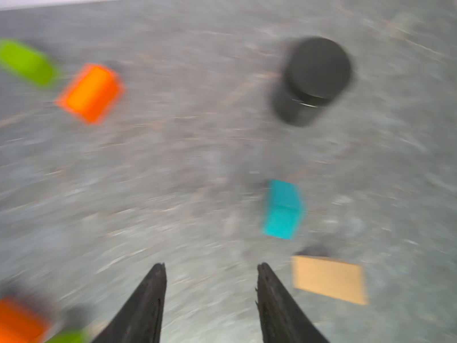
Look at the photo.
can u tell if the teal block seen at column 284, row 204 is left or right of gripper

The side of the gripper that the teal block seen at column 284, row 204 is on is the right.

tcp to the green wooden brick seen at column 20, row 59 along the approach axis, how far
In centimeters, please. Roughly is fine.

Along the tool axis, the green wooden brick seen at column 20, row 59 sits beyond the tool tip by 20 cm.

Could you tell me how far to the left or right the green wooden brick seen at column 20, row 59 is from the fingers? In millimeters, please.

Taken left-right from the claw, the green wooden brick seen at column 20, row 59 is located 236 mm left.

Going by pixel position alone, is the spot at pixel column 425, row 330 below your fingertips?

Yes.

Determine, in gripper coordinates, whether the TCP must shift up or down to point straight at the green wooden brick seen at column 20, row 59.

For pointing at the green wooden brick seen at column 20, row 59, the required vertical shift in the gripper's own frame is up.

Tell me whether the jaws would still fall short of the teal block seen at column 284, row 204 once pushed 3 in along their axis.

Yes.

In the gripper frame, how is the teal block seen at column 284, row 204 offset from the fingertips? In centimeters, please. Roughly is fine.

The fingertips will meet the teal block seen at column 284, row 204 after a gripper-frame move of 8 cm right, 3 cm down and 10 cm forward.

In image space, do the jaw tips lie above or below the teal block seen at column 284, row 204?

The jaw tips appear below the teal block seen at column 284, row 204 in the photo.

